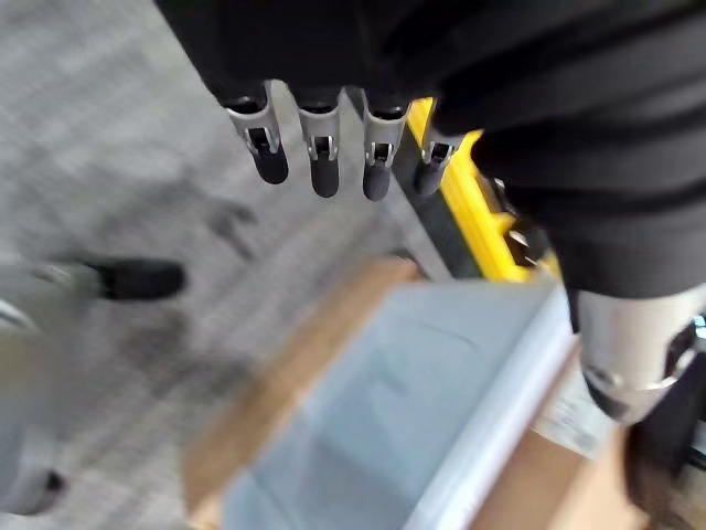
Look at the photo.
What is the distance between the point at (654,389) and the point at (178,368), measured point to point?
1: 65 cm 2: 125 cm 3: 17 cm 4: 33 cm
1

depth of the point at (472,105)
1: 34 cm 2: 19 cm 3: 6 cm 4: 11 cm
3

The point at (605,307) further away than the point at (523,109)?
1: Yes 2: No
1

